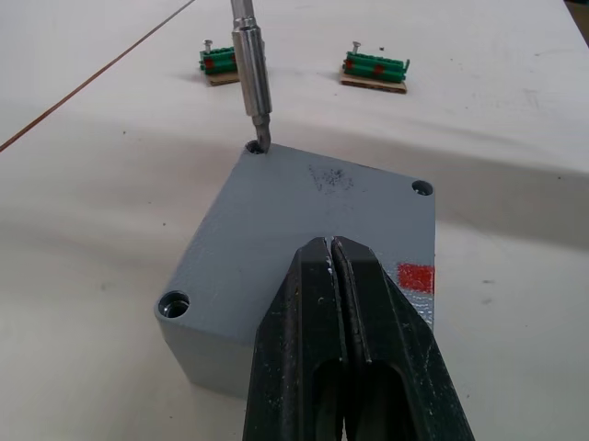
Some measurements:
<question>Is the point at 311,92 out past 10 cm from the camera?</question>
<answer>yes</answer>
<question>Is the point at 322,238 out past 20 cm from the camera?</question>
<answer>no</answer>
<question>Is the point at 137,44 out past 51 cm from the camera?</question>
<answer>no</answer>
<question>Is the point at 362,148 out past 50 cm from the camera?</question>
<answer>no</answer>
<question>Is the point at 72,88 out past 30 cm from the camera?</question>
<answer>no</answer>
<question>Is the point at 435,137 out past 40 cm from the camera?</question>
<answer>no</answer>
